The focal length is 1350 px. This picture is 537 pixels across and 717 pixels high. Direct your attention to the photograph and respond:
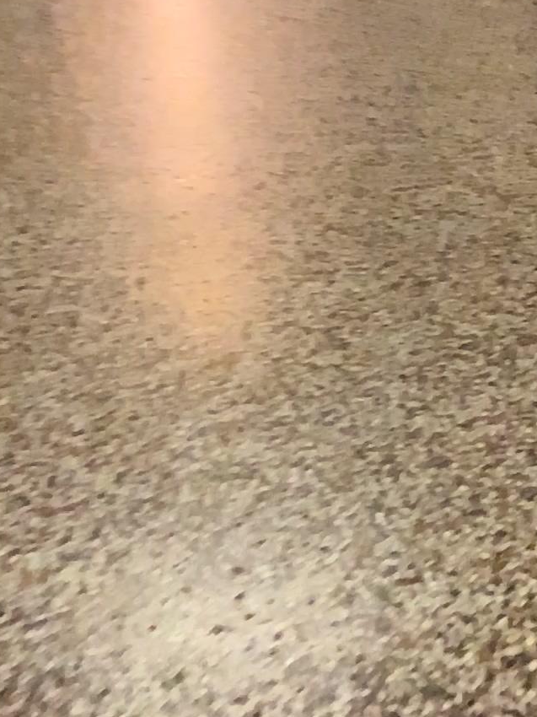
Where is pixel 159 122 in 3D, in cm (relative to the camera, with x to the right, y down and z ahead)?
(-31, -68, 384)

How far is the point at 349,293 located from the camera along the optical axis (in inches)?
115

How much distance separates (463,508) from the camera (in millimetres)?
2274

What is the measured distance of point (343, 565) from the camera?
84.2 inches

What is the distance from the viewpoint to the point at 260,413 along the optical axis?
2.52 metres

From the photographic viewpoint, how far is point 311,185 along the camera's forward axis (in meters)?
3.45

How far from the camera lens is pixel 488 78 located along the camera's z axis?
4194 millimetres

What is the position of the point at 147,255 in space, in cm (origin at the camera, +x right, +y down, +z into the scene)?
(-28, -24, 309)

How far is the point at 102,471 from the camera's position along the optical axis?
92.7 inches

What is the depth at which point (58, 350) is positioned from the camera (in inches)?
107

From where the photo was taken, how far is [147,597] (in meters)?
2.06
